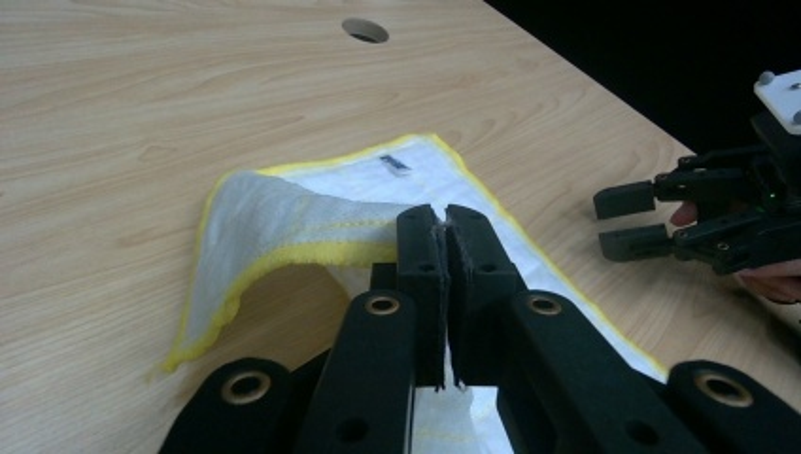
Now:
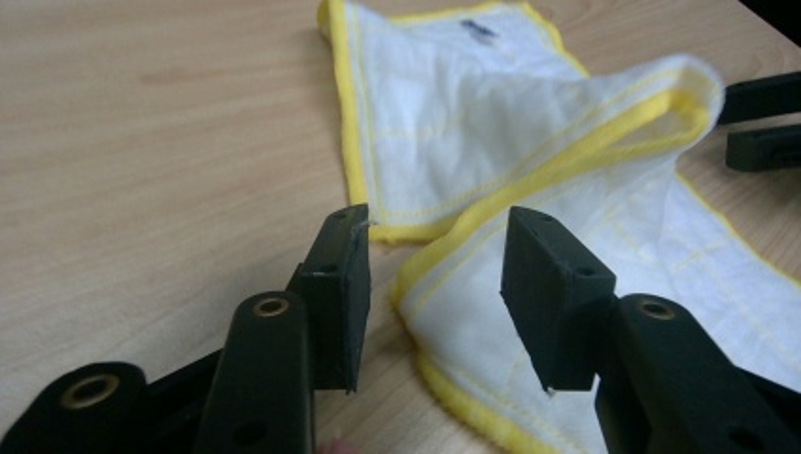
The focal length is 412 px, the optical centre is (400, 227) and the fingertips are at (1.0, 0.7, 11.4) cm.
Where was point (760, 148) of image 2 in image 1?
[621, 245]
